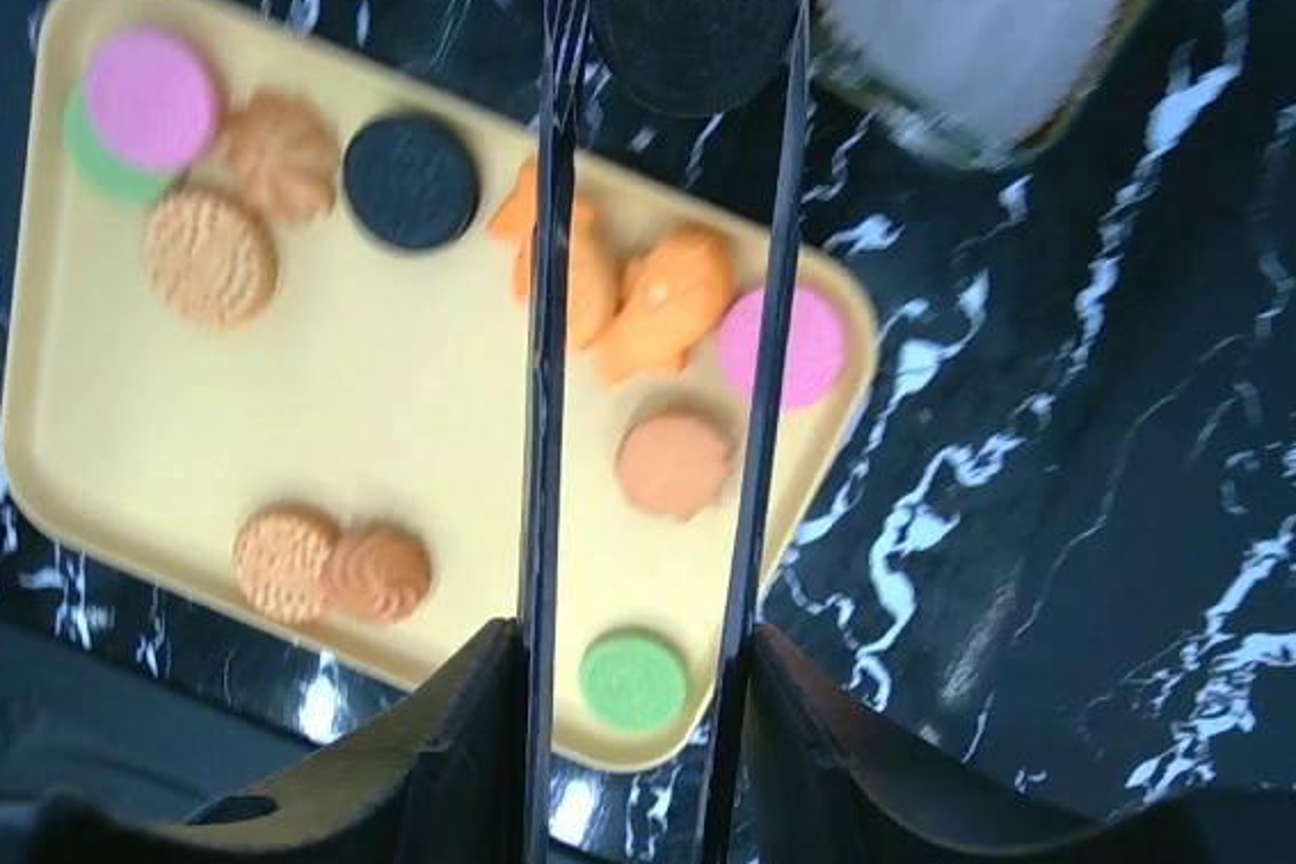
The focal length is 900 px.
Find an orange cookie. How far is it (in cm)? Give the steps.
Pixel: (206, 250)
Edges: (156, 205), (259, 308)
Apparent span = sqrt((259 - 156)^2 + (308 - 205)^2) = 146 px
Physical span: about 5.0 cm
Distance from the camera = focal length * physical span / apparent span = 900 * 5.0 / 146 = 30.8 cm
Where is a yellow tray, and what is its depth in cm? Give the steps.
Pixel: (369, 398)
Edges: (247, 622), (305, 40)
Apparent span = sqrt((305 - 247)^2 + (622 - 40)^2) = 585 px
Physical span: about 22.4 cm
Distance from the camera = focal length * physical span / apparent span = 900 * 22.4 / 585 = 34.5 cm
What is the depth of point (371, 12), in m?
0.298
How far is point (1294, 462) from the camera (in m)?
0.307
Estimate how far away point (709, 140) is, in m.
0.297
